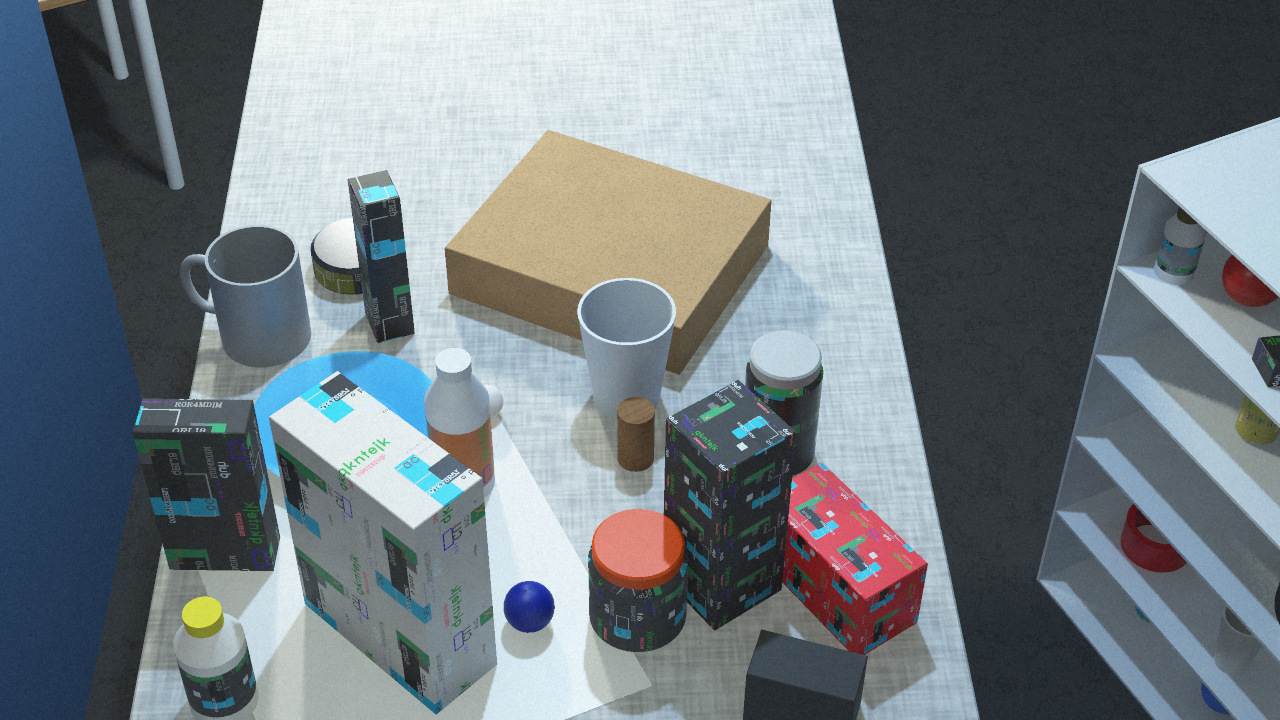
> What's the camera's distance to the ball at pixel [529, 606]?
1.52 meters.
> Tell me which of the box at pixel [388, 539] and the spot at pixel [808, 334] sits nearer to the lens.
The box at pixel [388, 539].
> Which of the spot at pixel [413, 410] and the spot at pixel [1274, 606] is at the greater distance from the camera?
The spot at pixel [1274, 606].
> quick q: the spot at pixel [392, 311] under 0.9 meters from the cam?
No.
